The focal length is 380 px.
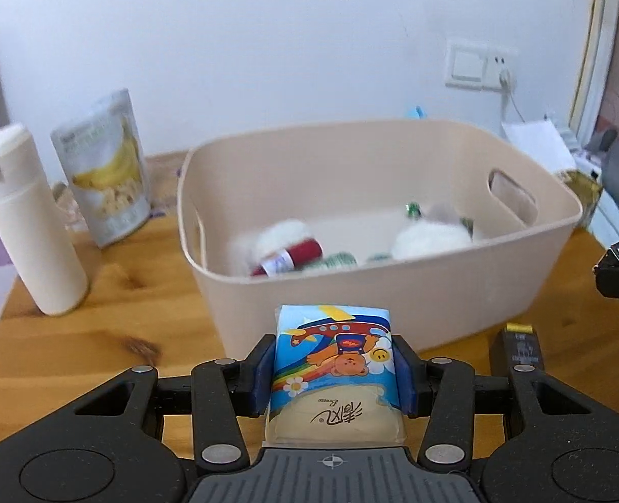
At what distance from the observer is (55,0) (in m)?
0.377

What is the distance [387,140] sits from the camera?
1.216 feet

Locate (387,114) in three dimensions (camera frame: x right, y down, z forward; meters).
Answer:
(0.137, -0.246, 0.638)

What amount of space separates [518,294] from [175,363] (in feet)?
0.904

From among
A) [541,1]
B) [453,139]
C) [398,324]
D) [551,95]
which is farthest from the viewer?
[551,95]

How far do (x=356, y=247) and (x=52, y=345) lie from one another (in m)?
0.318

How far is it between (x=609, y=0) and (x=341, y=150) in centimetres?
78.0

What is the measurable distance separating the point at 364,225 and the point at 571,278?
0.242 meters

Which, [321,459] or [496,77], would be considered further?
[496,77]

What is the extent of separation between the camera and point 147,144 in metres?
0.571

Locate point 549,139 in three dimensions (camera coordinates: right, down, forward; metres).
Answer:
(0.317, -0.150, 0.416)

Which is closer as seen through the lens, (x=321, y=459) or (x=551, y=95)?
(x=321, y=459)

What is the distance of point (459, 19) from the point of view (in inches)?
21.39

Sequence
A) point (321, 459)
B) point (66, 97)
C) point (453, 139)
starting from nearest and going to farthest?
point (321, 459), point (453, 139), point (66, 97)

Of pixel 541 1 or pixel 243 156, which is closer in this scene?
pixel 243 156

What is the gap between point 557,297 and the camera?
1.058ft

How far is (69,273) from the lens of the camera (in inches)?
12.08

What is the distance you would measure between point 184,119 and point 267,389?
55.0 cm

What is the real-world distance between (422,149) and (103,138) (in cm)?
34.7

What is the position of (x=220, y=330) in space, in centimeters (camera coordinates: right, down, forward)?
(-5.5, 4.8, 22.3)

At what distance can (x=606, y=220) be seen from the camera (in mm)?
434

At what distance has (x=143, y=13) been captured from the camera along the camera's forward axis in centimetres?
44.1

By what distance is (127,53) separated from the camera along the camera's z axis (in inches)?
18.56
